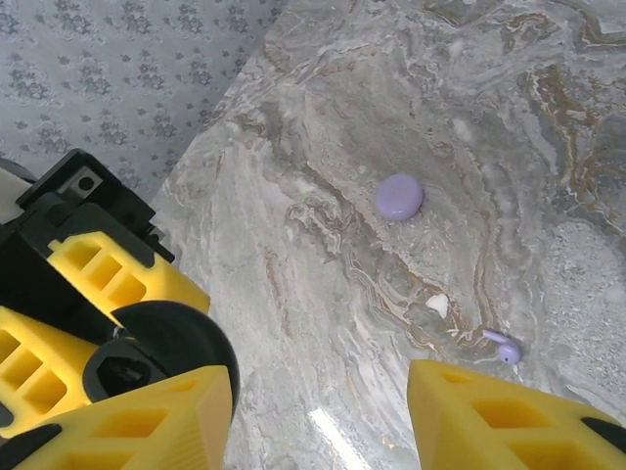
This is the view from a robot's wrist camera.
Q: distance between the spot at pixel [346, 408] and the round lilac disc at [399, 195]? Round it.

Roughly 21 centimeters.

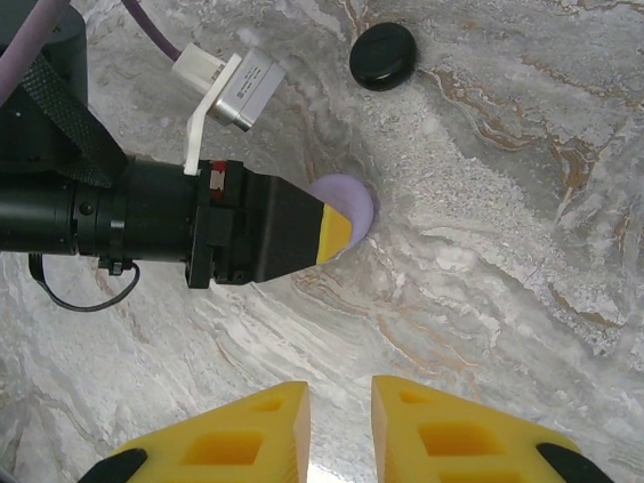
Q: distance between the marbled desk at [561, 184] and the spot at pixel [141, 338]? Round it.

Roughly 35 centimeters.

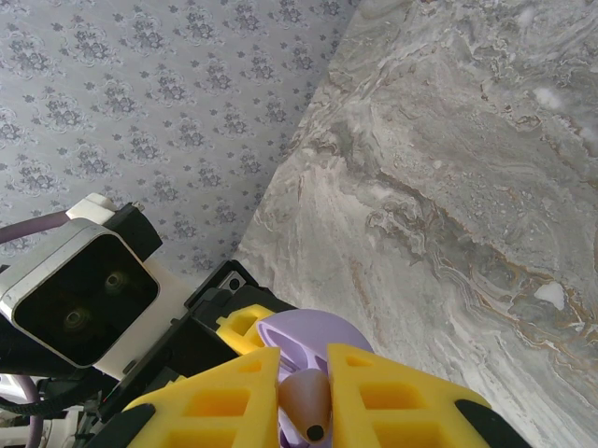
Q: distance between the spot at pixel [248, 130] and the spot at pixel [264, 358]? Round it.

Roughly 68 centimeters.

